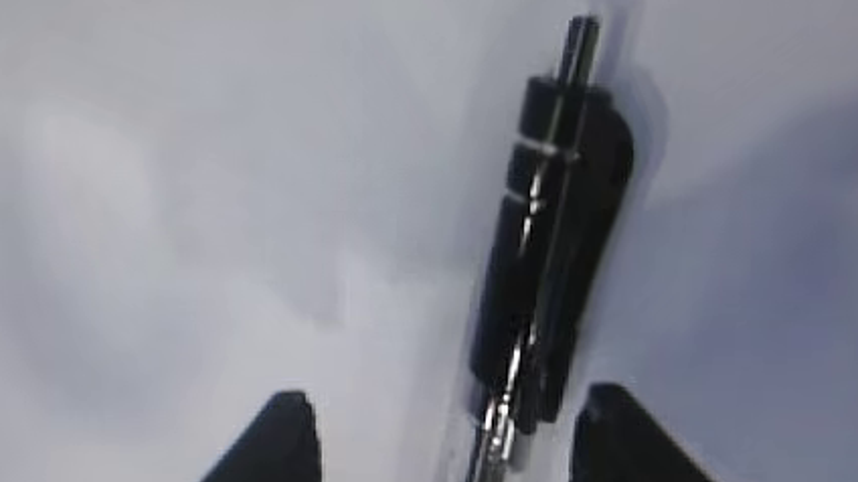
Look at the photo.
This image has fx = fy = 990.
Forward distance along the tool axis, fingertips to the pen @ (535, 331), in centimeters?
1.7 cm.

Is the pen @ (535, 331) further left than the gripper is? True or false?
False.

